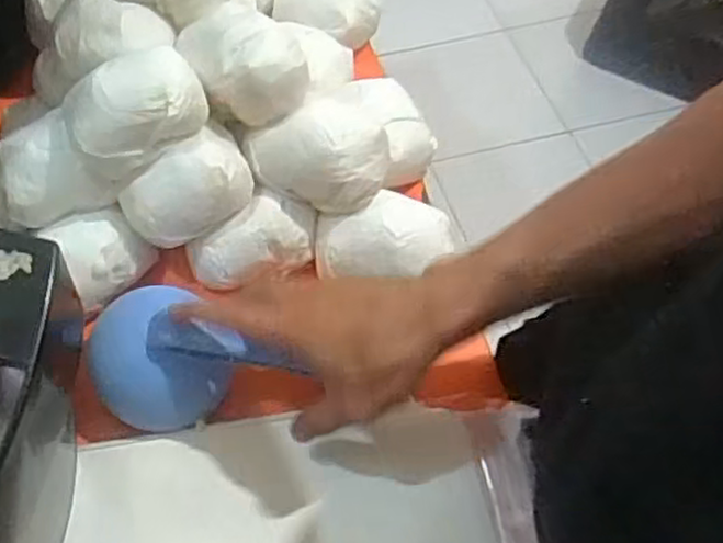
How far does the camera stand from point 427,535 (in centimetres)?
51.9

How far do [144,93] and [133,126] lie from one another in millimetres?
22

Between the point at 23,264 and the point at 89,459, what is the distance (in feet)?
0.999

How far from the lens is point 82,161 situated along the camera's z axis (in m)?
0.520

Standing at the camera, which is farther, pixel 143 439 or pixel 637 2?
pixel 637 2

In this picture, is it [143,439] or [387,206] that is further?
[387,206]

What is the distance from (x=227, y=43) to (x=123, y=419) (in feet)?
0.847

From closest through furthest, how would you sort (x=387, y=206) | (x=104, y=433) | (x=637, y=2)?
(x=104, y=433) < (x=387, y=206) < (x=637, y=2)

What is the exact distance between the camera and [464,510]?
0.524 m

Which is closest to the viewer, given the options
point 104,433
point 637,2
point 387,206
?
point 104,433

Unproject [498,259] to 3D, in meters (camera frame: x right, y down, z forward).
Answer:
(0.067, -0.009, 0.445)

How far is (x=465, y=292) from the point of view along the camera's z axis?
444 mm

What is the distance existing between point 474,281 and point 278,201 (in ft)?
0.574

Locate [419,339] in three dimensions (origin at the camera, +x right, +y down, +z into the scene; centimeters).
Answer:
(2.6, 3.4, 44.9)

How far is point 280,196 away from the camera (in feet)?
1.855

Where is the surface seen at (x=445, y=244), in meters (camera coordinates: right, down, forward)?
(0.052, -0.022, 0.578)

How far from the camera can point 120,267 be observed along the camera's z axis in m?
0.541

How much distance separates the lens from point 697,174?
43.1 centimetres

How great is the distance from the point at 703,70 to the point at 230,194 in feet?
5.462

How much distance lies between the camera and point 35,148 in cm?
52.5

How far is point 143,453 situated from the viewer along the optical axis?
1.685ft

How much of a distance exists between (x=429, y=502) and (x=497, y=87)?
143.7cm

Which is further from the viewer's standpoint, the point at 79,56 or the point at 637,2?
the point at 637,2
